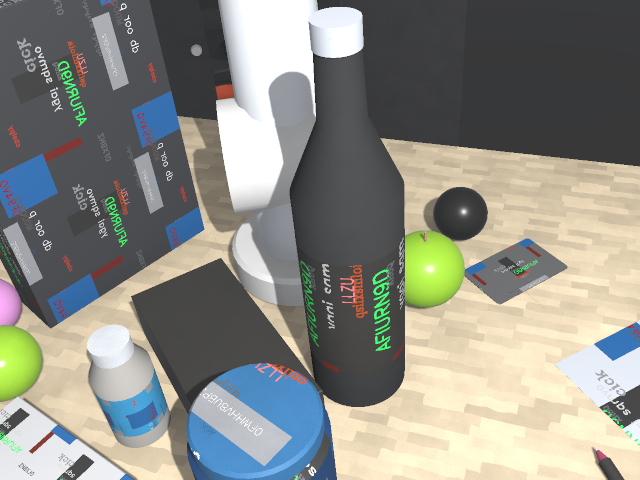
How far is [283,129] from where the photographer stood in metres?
0.545

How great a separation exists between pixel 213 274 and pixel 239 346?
0.091 meters

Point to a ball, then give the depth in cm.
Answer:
(460, 213), 64.9 cm

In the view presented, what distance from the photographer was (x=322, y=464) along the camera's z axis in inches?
14.82

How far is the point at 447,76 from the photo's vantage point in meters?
1.649

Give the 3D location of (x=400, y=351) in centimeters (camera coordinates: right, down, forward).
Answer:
(6.2, 8.6, 52.6)

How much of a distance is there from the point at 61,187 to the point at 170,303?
0.137 meters

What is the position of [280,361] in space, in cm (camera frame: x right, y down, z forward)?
(-3.0, 9.2, 51.8)

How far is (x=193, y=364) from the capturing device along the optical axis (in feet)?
1.713

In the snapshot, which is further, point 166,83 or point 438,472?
point 166,83

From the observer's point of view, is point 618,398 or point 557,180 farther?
point 557,180

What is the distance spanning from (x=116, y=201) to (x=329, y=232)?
0.282 metres

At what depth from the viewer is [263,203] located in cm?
57.2

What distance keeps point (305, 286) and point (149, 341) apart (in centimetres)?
19.2

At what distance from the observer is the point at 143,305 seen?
1.893 feet

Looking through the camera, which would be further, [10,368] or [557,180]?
[557,180]

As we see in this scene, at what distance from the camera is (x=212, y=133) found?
34.98 inches

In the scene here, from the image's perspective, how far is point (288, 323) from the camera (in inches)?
24.24
